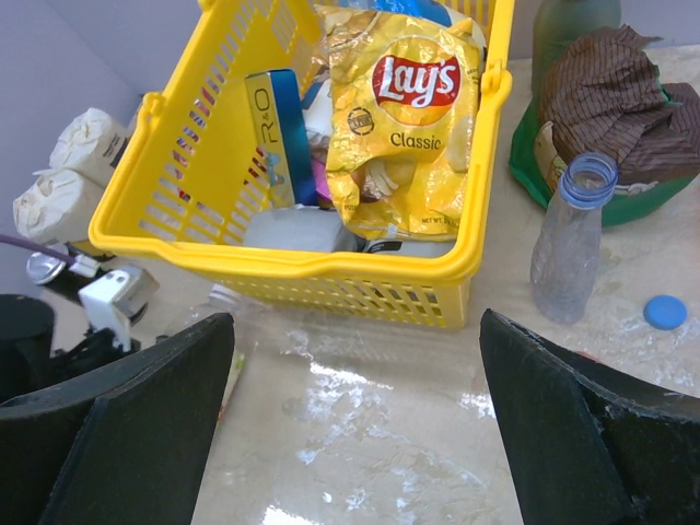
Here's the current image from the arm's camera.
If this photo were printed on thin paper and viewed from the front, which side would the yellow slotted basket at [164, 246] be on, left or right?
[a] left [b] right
a
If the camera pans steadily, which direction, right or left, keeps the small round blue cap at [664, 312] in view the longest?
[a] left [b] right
b
